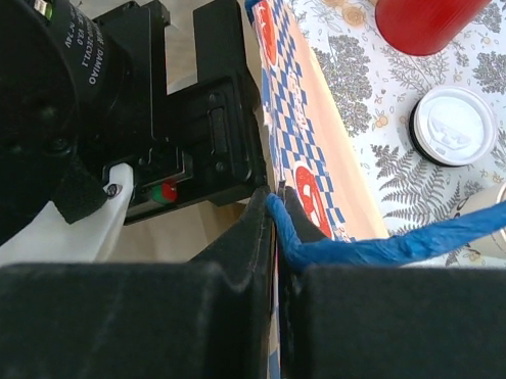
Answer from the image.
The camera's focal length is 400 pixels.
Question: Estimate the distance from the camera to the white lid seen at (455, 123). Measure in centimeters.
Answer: Approximately 45.2 centimetres.

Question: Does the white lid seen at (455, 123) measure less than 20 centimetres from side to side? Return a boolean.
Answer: True

